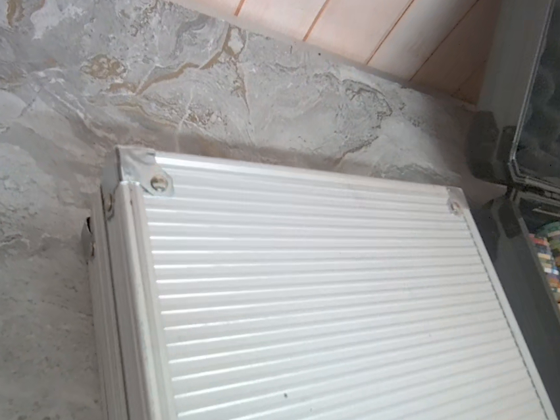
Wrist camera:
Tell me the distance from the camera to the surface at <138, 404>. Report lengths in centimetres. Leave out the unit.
13.0
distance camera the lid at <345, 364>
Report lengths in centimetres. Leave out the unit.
16.5
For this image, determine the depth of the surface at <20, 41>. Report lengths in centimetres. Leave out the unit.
23.8
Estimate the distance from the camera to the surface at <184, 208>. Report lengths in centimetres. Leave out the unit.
16.4
